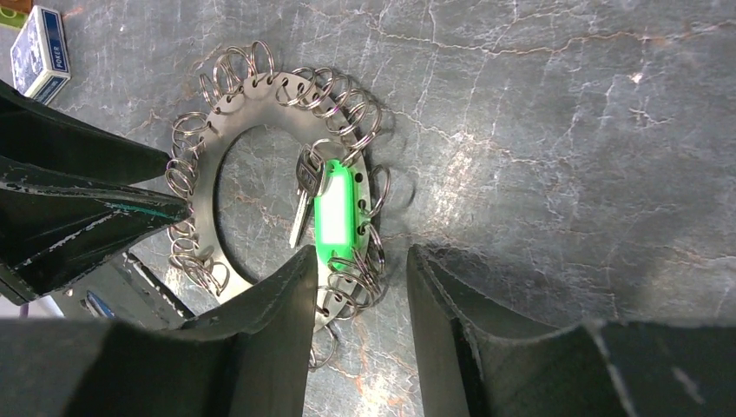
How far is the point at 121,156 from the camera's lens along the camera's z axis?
0.746 feet

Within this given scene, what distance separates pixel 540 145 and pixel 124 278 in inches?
12.59

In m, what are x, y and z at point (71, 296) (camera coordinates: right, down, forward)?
(-0.281, 0.083, 0.355)

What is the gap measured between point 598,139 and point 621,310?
5.3 cm

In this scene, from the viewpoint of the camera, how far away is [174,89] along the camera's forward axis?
0.814 ft

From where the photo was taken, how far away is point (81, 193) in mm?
173

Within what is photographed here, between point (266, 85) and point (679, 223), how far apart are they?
0.181 meters

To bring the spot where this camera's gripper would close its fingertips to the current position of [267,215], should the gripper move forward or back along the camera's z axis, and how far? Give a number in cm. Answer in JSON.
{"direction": "forward", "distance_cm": 5.3}

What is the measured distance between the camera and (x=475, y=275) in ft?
0.459

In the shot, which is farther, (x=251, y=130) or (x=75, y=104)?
(x=75, y=104)

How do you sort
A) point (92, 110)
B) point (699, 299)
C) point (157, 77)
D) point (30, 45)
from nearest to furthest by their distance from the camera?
point (699, 299) → point (157, 77) → point (92, 110) → point (30, 45)

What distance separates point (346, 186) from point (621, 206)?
99 millimetres

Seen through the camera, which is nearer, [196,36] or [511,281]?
[511,281]

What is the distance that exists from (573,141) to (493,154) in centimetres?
2.6

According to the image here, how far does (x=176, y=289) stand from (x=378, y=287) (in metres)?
0.171

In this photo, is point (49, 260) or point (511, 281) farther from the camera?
point (49, 260)

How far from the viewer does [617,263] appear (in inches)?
4.52

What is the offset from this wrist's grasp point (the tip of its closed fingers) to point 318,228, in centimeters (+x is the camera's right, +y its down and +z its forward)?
(-2.1, -0.8, 2.3)

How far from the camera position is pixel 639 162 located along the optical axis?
0.111 metres

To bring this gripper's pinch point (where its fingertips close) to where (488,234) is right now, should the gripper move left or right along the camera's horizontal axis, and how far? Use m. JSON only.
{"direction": "right", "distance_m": 0.046}

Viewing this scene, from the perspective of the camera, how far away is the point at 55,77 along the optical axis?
34.1 centimetres

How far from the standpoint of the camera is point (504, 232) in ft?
0.438

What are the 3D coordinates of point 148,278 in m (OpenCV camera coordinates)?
(-0.164, 0.052, 0.281)

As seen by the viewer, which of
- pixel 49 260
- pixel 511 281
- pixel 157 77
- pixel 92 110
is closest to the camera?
pixel 511 281

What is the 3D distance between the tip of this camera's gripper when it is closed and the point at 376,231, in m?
0.016

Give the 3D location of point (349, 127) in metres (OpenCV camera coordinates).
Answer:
(-0.007, -0.034, 0.157)

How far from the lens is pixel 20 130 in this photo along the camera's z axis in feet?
0.633
